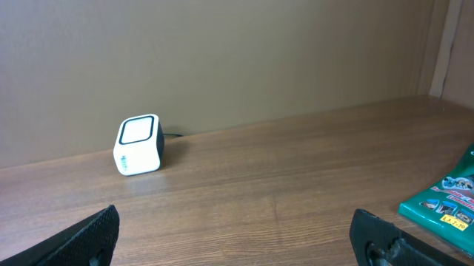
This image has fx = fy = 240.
**Question:** Quick sanity check: is the packet closer than 17 cm to the end effector tips?
[a] Yes
[b] No
**Answer:** b

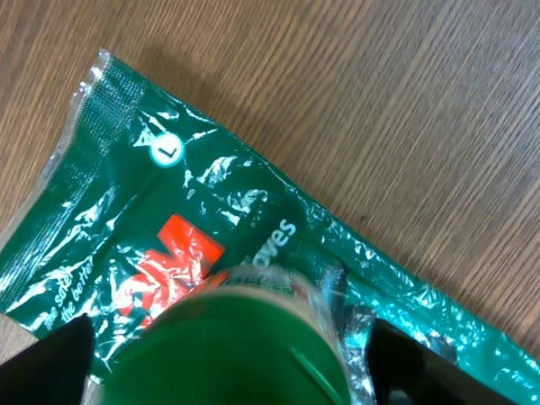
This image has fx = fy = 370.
**Question:** Quick sanity check: is the packet closer than 16 cm to the end effector tips?
[a] No
[b] Yes
**Answer:** b

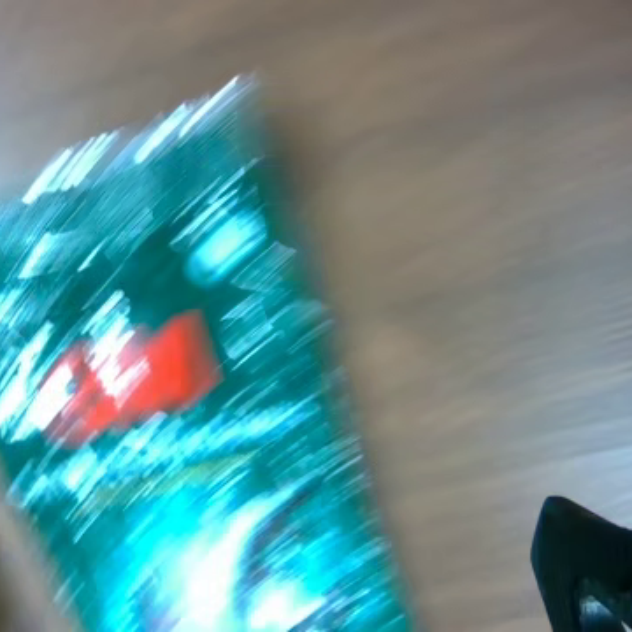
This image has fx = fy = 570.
**Question:** Quick sanity check: is the packet near column 127, row 313 closer than 5 cm to the end effector tips?
[a] No
[b] Yes
**Answer:** a

